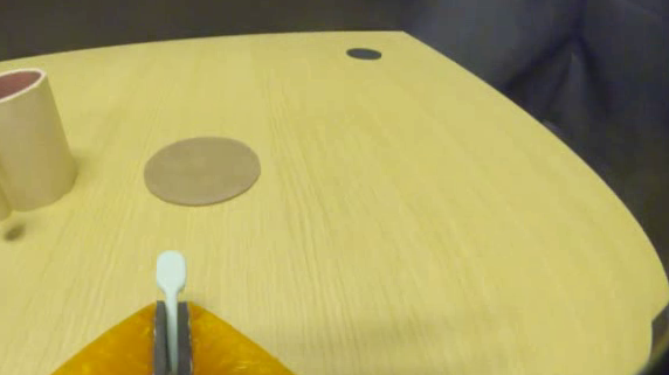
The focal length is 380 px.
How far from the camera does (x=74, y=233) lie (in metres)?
0.205

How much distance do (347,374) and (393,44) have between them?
0.605 metres

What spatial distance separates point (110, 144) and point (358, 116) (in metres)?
0.251

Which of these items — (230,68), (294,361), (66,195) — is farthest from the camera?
(230,68)

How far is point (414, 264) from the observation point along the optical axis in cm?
22.9

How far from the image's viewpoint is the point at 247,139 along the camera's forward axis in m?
0.329

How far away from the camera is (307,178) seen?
0.952 feet

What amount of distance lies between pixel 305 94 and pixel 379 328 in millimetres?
317

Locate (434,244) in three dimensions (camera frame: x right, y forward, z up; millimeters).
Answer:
(70, 244, -43)

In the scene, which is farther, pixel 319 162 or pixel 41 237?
pixel 319 162

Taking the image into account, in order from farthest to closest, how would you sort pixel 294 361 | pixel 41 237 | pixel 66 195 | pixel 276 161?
1. pixel 276 161
2. pixel 66 195
3. pixel 41 237
4. pixel 294 361

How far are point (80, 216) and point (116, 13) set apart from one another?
0.510m

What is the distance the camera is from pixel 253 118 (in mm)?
363

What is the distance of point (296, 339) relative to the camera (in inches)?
7.00

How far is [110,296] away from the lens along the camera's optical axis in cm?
17.5

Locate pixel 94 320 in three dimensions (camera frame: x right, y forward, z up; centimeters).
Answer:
(-11.7, 15.9, -8.7)

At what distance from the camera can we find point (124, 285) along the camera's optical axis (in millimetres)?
183

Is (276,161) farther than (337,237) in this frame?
Yes

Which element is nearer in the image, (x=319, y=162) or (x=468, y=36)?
(x=319, y=162)

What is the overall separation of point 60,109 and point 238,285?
35.0 cm

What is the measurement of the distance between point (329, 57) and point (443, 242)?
0.401m

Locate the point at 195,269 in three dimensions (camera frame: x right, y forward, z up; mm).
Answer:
(-77, 204, -56)

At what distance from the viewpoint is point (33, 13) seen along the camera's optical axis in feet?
1.466
